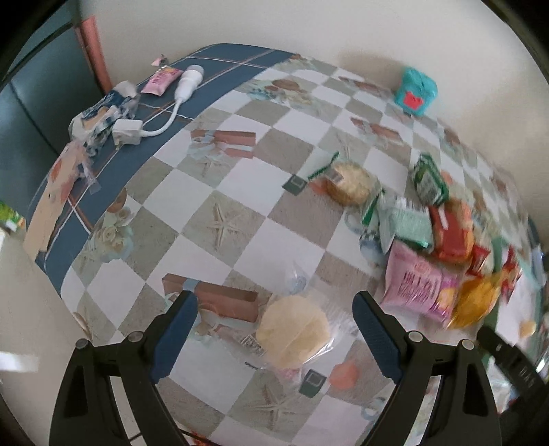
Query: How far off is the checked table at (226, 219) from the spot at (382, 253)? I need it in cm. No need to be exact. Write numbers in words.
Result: seventeen centimetres
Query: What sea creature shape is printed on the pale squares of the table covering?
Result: A starfish
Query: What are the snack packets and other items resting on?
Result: A table with a patterned cover
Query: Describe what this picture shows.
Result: A dark gripper reaches over a patterned table toward a clear packet with something round and tan inside, with colourful snack packets to the right and a white plug and cable at the upper left.
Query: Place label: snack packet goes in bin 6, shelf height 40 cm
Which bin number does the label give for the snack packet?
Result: Bin 6
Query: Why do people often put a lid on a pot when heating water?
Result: A lid keeps heat in, so the water boils faster.
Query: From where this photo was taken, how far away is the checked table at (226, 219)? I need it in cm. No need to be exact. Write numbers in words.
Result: twenty-one centimetres
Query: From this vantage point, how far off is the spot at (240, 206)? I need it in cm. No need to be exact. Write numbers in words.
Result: twenty-one centimetres
